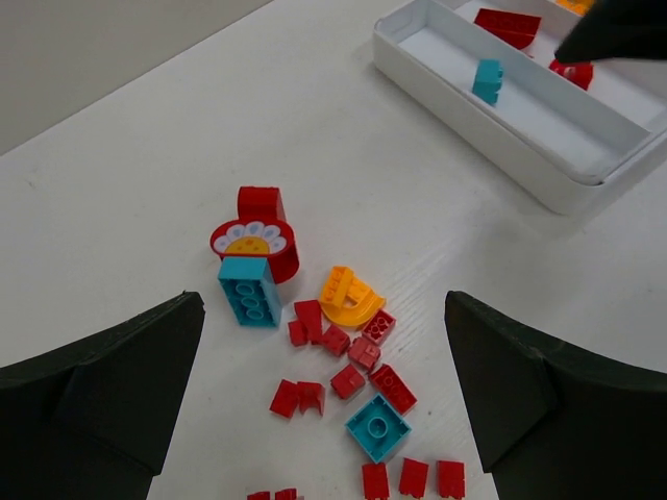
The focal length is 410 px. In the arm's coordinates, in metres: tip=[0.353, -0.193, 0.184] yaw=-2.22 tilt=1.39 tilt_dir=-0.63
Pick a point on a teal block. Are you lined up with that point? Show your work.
Teal block: pixel (244, 276)
Where the gripper would land if lowered straight down: (353, 385)
Error right in the picture ≈ -0.068 m
Error up in the picture ≈ 0.064 m
Picture right, in the arm's axes = (cos(yaw), sin(yaw)) = (cos(-2.22), sin(-2.22)) = (-0.605, -0.797)
Picture up, in the arm's axes = (-sin(yaw), cos(yaw)) = (0.797, -0.605)
Move = error right · picture right + error up · picture up = -0.068 · (-0.605, -0.797) + 0.064 · (0.797, -0.605) = (0.092, 0.015) m
Goal = tip + move = (0.353, -0.193) + (0.092, 0.015) = (0.445, -0.178) m
Distance to move = √(0.092² + 0.015²) = 0.093 m
Lined up (within 0.02 m)? 0.093 ≥ 0.02, so no
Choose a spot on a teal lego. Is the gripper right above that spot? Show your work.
Teal lego: pixel (487, 83)
Where the gripper would land if lowered straight down: (353, 385)
Error right in the picture ≈ 0.130 m
Error up in the picture ≈ 0.253 m
Picture right, in the arm's axes = (cos(yaw), sin(yaw)) = (cos(-2.22), sin(-2.22)) = (-0.605, -0.797)
Picture up, in the arm's axes = (-sin(yaw), cos(yaw)) = (0.797, -0.605)
Move = error right · picture right + error up · picture up = 0.130 · (-0.605, -0.797) + 0.253 · (0.797, -0.605) = (0.123, -0.257) m
Goal = tip + move = (0.353, -0.193) + (0.123, -0.257) = (0.476, -0.450) m
Distance to move = √(0.123² + (-0.257)²) = 0.285 m
Lined up (within 0.02 m)? 0.285 ≥ 0.02, so no
